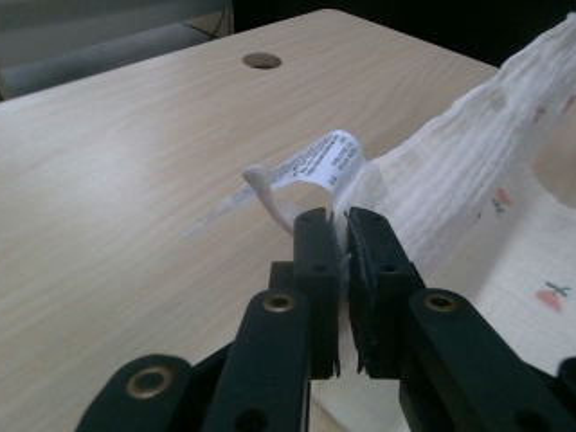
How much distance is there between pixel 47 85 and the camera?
155.9 centimetres

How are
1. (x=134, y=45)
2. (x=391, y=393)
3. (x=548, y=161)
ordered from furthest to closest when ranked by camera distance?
(x=134, y=45), (x=548, y=161), (x=391, y=393)

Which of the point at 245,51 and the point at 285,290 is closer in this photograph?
the point at 285,290

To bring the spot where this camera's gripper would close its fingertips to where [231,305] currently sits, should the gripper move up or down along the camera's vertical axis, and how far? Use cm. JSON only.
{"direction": "down", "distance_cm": 4.7}

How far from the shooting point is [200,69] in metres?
0.460

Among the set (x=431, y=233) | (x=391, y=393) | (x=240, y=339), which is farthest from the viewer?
(x=391, y=393)

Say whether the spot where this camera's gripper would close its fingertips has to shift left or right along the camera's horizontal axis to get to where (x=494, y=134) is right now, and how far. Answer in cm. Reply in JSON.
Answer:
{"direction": "right", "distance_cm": 8.4}

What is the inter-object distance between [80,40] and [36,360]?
1.509 m

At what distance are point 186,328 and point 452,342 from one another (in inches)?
7.66

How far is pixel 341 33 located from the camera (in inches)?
22.73

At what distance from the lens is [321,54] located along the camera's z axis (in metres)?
0.517

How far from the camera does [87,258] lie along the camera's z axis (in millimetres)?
259

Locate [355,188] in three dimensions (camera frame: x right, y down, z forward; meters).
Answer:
(0.021, -0.009, 0.120)

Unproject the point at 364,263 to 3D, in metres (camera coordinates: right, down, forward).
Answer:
(0.016, 0.010, 0.083)

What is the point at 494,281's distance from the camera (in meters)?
0.267

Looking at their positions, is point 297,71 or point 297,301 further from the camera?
point 297,71

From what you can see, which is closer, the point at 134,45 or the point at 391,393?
the point at 391,393

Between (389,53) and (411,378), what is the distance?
1.795 feet

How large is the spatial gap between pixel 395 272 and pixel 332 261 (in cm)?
1.3

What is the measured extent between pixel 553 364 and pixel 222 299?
0.203 metres

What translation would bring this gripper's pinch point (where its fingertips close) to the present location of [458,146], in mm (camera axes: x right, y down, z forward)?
(61, -38, 56)

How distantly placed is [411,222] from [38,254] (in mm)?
241

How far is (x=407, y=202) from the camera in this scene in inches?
5.46

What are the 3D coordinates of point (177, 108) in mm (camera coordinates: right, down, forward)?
(-111, -108, 396)

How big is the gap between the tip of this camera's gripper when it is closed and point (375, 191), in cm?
2.9

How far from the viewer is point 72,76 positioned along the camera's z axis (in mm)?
1619

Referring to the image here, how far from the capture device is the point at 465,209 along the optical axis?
0.162 meters
